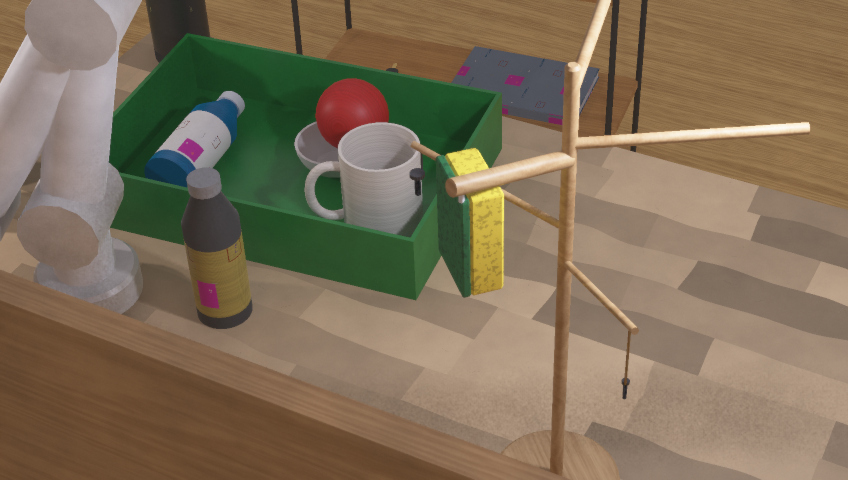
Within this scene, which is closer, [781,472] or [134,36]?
[781,472]

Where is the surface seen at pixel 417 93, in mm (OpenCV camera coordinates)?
(-7, -160, 1575)

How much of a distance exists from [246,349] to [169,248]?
177 mm

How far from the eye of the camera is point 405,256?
4.498ft

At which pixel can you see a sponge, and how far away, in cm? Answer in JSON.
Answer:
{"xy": [470, 227], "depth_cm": 97.0}

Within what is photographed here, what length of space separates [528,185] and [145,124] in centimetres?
42.9

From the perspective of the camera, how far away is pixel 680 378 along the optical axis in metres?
1.312

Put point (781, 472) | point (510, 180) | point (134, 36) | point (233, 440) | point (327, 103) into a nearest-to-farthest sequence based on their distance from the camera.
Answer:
point (233, 440) → point (510, 180) → point (781, 472) → point (327, 103) → point (134, 36)

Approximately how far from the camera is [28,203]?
132.6cm

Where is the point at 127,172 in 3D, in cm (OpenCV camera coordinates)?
(-32.3, -7.4, 157.1)

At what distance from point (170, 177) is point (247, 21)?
6.823ft

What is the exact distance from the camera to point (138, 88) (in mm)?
1566

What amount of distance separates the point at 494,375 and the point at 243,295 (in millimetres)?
251

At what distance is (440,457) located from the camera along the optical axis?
0.698m

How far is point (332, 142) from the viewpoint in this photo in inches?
59.56

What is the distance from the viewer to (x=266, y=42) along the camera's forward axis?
135.90 inches

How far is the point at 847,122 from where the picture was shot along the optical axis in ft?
10.270

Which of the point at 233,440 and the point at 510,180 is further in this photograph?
the point at 510,180
